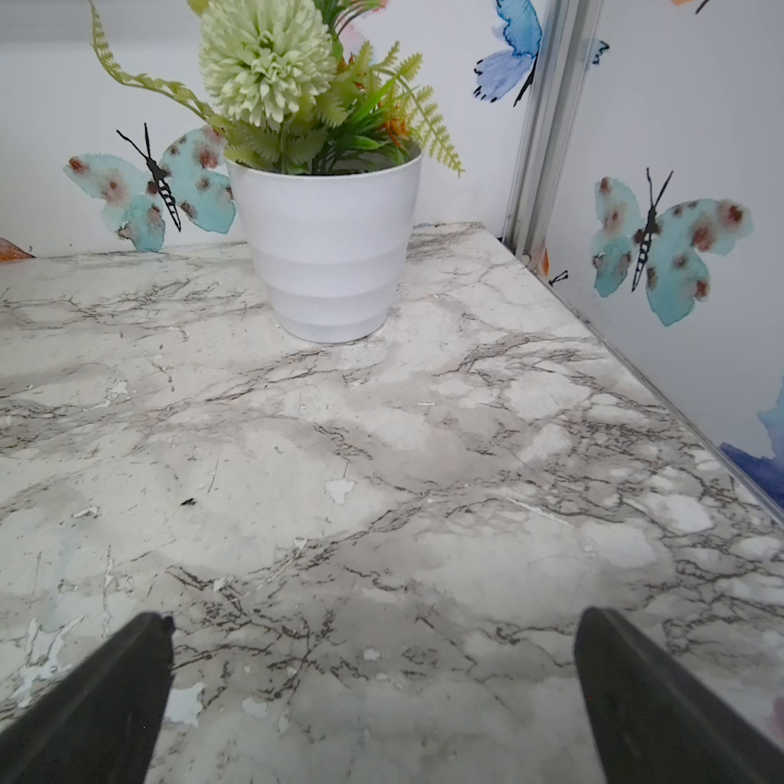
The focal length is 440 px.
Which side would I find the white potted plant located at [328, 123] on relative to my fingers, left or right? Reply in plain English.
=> To bring the tool in line with the white potted plant located at [328, 123], nudge it left.
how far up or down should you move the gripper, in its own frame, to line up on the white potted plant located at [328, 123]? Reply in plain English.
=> For the arm to point straight at the white potted plant located at [328, 123], its up/down shift in the end effector's frame is 4.0 in up.
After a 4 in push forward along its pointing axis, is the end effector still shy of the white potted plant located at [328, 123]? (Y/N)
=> Y.
